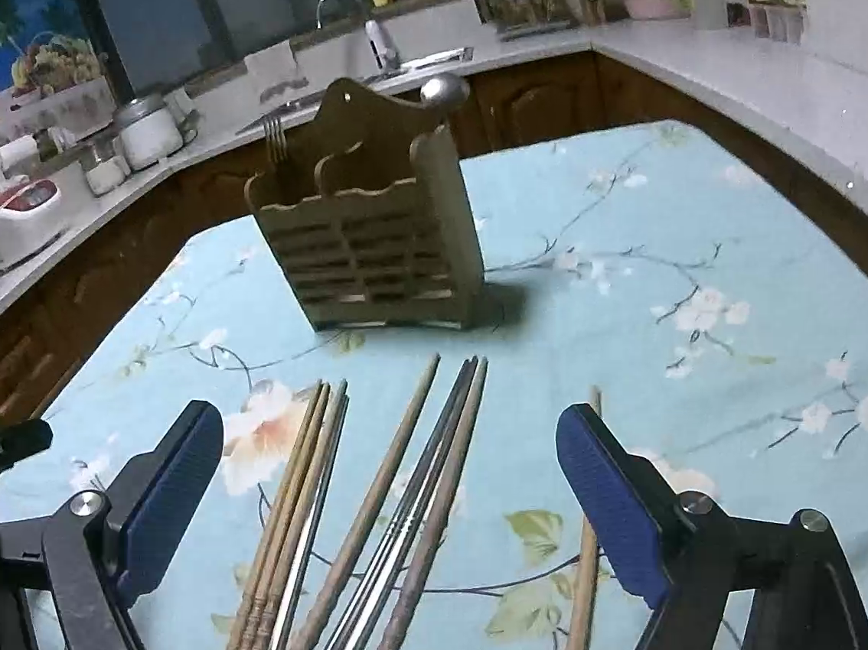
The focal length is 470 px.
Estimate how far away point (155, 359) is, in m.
0.445
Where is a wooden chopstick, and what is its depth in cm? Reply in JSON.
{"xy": [391, 648], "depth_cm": 15.6}
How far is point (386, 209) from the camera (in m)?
0.302
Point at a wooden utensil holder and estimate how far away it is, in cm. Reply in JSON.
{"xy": [366, 223], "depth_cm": 31.6}
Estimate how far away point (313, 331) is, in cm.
39.7
